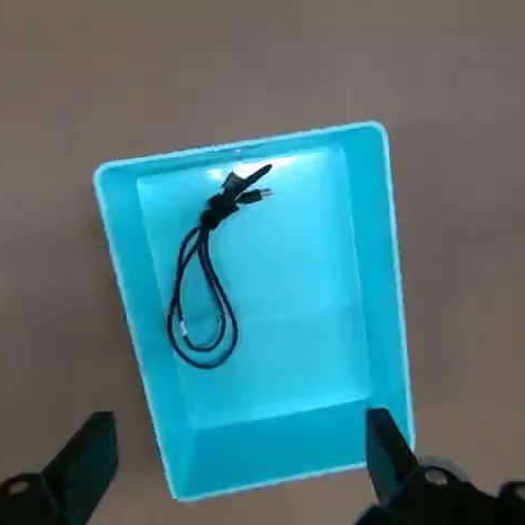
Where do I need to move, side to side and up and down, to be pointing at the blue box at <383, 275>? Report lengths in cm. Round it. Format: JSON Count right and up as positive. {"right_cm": 12, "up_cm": 1}
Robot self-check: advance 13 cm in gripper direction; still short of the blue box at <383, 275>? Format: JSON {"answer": true}
